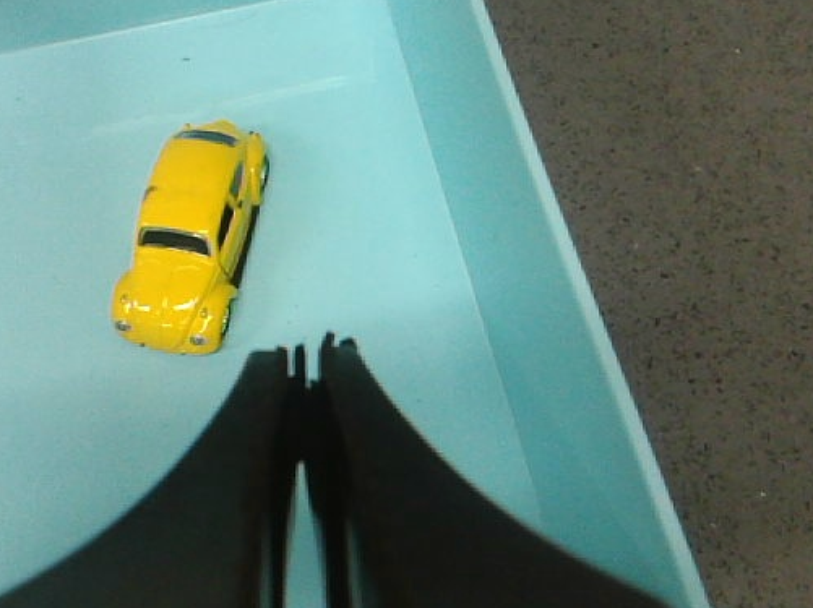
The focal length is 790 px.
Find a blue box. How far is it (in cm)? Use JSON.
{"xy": [17, 25], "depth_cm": 39.0}
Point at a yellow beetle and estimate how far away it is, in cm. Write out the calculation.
Location: (172, 302)
Endpoints: (160, 349), (220, 121)
Apparent size = √((220 - 160)² + (349 - 121)²) = 236 px
Actual size ≈ 9.9 cm
Depth = focal length × actual size / apparent size = 790 × 9.9 / 236 = 33.1 cm
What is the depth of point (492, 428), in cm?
30.3
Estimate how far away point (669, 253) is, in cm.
33.2
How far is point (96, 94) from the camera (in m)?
0.390
